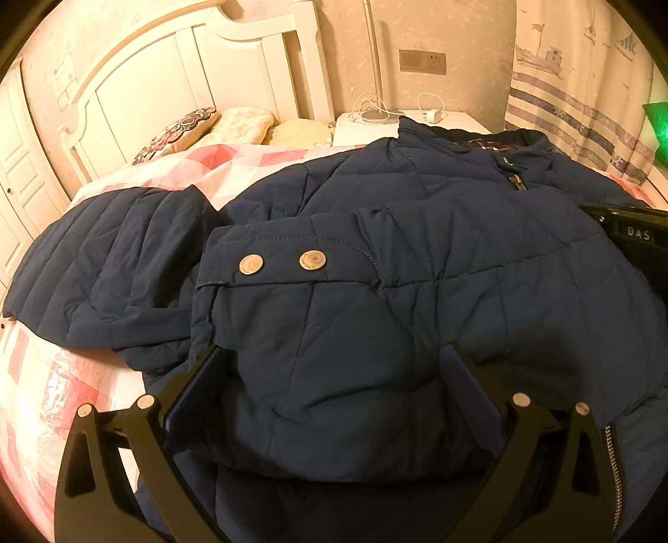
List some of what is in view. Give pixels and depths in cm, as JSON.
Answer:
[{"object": "sleeve", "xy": [292, 293], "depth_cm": 11.6}]

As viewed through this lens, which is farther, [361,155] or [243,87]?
[243,87]

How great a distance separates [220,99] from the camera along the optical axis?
75.1 cm

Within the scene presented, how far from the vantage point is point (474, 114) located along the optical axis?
76.8 cm

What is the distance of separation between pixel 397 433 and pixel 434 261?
84 mm

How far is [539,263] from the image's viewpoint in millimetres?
116

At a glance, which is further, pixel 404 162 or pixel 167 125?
pixel 167 125

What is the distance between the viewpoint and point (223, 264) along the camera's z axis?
0.127 m

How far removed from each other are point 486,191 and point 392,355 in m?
0.142

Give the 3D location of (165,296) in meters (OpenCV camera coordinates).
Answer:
(-0.102, 0.013, 0.133)

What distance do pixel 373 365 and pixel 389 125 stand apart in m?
0.797

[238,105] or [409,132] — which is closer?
[409,132]

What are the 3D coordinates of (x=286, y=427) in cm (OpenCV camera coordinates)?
(-1.9, 6.1, 9.0)

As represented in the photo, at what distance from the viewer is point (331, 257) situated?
4.97 inches

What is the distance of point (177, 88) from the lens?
2.233 feet

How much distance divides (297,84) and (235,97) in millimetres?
243

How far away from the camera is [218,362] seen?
0.097 meters

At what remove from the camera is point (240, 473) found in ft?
0.274
